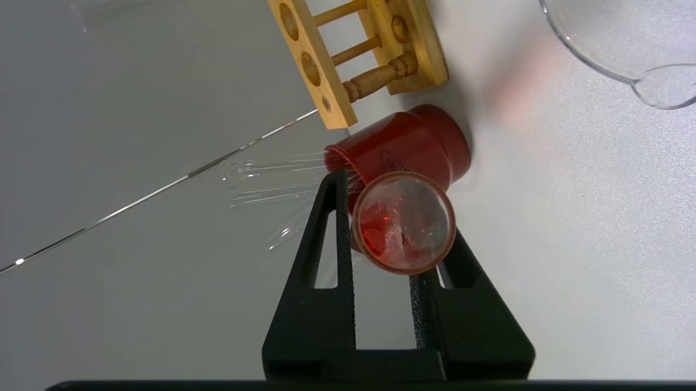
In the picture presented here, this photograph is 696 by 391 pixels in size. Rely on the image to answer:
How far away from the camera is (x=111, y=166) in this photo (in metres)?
0.369

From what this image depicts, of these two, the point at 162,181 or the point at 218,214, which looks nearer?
the point at 162,181

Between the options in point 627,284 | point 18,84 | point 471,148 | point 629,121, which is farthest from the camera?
point 18,84

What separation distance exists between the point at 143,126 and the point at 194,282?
190mm

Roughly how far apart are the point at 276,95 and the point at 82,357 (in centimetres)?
37.1

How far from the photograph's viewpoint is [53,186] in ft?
1.159

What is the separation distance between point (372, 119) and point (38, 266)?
38.3 centimetres

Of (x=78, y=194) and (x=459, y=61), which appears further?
(x=78, y=194)

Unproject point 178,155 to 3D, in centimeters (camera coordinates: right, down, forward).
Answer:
(-18.5, -4.2, 39.1)

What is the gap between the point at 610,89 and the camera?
0.534ft

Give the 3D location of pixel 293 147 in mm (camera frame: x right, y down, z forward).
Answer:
(-64, -57, 437)

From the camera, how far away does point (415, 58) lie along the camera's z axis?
248 mm

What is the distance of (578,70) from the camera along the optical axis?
17.1 centimetres

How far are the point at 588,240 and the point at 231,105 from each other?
361 millimetres

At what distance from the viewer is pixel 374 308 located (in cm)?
53.0

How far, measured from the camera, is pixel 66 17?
13.11 inches

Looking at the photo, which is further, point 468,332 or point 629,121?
point 629,121

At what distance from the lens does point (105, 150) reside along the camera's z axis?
36.4cm

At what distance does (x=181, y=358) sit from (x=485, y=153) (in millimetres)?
427

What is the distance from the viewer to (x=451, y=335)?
0.071 m

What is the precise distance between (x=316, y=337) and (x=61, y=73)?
1.338ft

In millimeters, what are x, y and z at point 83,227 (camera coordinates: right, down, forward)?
(-278, 37, 370)

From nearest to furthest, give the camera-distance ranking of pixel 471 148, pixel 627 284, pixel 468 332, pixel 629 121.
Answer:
pixel 468 332 → pixel 629 121 → pixel 627 284 → pixel 471 148
